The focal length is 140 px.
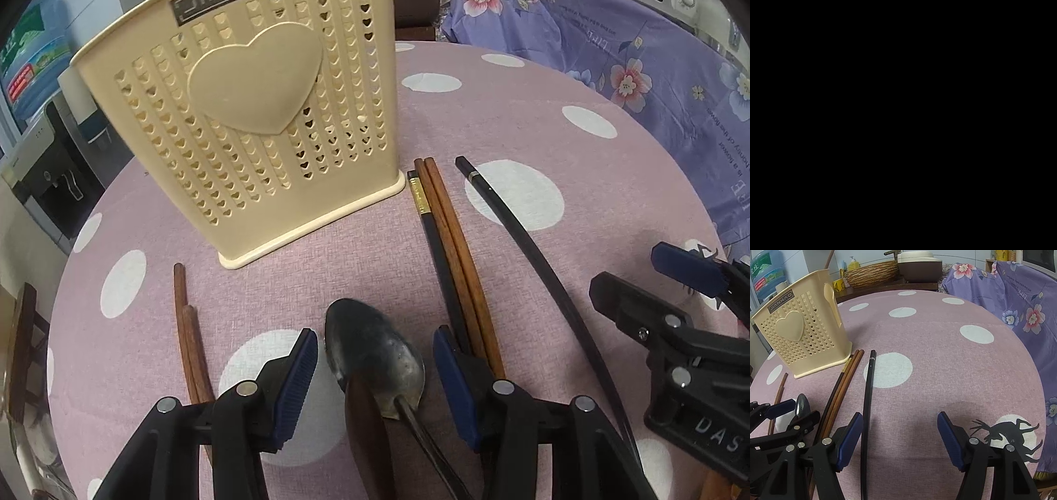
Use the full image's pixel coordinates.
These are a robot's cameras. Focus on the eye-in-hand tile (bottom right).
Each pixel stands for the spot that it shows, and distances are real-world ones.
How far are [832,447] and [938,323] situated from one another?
27.9 centimetres

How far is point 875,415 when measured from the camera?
5.81 inches

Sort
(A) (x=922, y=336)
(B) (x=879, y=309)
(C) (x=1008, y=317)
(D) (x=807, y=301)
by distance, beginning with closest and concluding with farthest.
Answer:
(D) (x=807, y=301) → (A) (x=922, y=336) → (B) (x=879, y=309) → (C) (x=1008, y=317)

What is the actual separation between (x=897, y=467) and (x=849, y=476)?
0.051 meters

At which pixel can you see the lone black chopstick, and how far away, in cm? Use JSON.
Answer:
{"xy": [867, 413], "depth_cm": 14.8}

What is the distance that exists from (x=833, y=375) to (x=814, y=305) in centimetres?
11.3

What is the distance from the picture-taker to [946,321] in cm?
27.3

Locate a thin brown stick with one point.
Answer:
(832, 251)

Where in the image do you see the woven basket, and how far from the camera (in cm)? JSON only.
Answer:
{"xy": [873, 276], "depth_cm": 61.7}

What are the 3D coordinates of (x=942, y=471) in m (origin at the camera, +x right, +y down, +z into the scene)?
(0.037, 0.088, 0.099)

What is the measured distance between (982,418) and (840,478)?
166 mm

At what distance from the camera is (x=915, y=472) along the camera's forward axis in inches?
4.01

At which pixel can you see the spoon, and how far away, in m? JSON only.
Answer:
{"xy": [802, 405], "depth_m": 0.138}

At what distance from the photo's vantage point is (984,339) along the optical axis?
0.721ft

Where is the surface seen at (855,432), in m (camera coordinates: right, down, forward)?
(-0.038, 0.046, 0.097)

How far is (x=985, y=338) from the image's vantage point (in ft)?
0.727

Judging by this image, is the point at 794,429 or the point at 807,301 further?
the point at 807,301

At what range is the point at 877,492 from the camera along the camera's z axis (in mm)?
90

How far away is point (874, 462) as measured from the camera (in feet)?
0.365

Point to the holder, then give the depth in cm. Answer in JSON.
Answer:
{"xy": [802, 331], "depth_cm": 15.2}

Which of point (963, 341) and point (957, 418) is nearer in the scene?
point (957, 418)

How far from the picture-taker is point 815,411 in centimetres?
13.8
